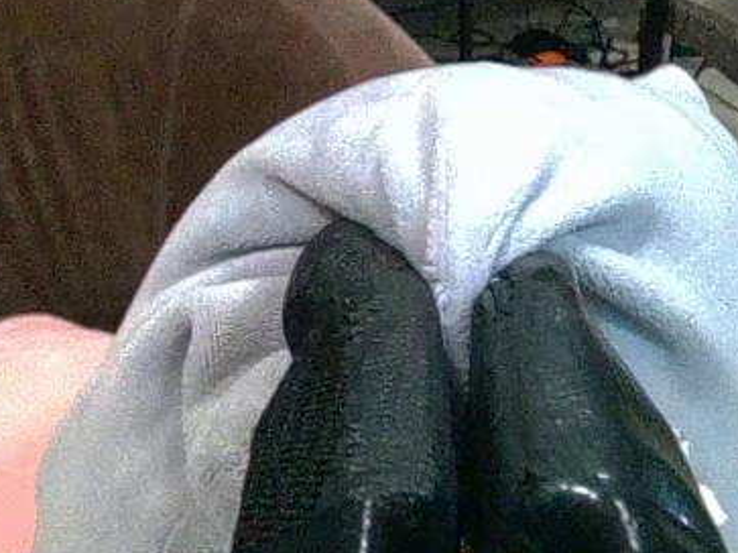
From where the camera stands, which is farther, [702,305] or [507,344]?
[702,305]

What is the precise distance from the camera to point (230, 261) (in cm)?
12.2

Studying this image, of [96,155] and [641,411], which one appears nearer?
[641,411]

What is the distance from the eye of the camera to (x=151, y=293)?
0.448ft

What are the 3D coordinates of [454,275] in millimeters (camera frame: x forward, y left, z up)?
(81, -8, 0)

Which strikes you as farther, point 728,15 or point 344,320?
point 728,15

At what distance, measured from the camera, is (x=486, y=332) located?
3.02 inches

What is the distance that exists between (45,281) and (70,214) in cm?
6.4

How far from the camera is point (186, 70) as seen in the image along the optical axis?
2.101ft

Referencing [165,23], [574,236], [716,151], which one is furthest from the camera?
[165,23]

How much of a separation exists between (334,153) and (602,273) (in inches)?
1.35

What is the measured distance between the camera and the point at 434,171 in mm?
88

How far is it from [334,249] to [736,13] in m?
1.303

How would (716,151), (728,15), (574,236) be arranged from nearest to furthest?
(574,236)
(716,151)
(728,15)

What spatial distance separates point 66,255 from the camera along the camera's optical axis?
0.698 m

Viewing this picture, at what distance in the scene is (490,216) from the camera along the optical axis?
84mm

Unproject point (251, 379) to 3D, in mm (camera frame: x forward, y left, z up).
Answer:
(109, 15, -13)

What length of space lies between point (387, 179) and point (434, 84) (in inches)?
0.75

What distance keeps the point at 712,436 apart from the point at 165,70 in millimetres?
600

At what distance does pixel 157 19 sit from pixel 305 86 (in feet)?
0.499

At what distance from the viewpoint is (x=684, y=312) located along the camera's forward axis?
0.342 feet

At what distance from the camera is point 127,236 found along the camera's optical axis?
0.692 m

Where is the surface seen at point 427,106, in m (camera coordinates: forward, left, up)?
(0.097, -0.007, 0.020)
